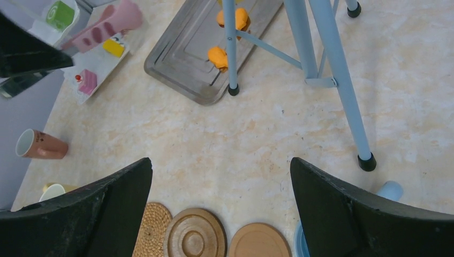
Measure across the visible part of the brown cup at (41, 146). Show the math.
Real size ≈ 6.1 cm
Opposite edges: (41, 158), (43, 133)
Size in the image = √((43 − 41)² + (158 − 133)²) = 25 px
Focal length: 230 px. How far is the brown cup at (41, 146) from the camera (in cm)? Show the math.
Distance from the camera = focal length × real size / size in the image = 230 × 6.1 / 25 = 56.1 cm
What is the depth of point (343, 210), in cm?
8.4
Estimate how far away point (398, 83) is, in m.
0.32
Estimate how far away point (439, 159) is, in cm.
27.3
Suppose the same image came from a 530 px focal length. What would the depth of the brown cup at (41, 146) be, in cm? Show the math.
Distance from the camera = focal length × real size / size in the image = 530 × 6.1 / 25 = 129.3 cm
